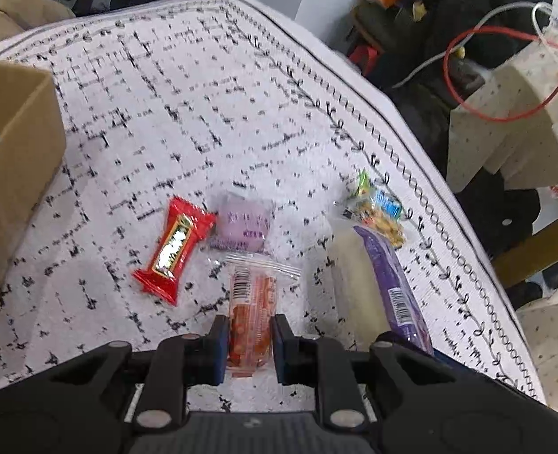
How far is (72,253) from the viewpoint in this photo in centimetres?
19.7

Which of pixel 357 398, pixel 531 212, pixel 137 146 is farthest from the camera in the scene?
pixel 531 212

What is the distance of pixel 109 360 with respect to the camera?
0.076 m

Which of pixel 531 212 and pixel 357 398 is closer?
pixel 357 398

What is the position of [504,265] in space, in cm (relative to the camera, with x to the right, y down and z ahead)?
(48.6, 7.4, 58.2)

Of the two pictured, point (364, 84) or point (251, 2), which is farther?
point (251, 2)

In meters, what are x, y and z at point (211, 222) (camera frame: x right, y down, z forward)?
(-0.046, -0.004, 0.224)

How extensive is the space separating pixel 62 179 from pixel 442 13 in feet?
2.314

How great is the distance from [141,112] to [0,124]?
129 mm

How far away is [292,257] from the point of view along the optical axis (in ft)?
0.798

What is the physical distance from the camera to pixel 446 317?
269 millimetres

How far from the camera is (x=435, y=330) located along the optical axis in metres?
0.261

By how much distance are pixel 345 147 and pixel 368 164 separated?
0.091 feet

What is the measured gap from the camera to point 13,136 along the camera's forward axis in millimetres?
136

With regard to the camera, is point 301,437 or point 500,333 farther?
point 500,333

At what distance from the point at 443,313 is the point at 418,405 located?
0.808 feet

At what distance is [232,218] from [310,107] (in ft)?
0.572

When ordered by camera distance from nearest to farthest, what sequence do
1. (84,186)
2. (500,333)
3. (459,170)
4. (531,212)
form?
1. (84,186)
2. (500,333)
3. (459,170)
4. (531,212)

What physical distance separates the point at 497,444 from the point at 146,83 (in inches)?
13.81

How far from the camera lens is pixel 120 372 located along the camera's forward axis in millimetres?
74

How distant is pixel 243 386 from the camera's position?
0.623 ft

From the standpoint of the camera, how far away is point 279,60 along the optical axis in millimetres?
356

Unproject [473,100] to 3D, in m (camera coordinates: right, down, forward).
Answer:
(0.366, -0.237, 0.505)
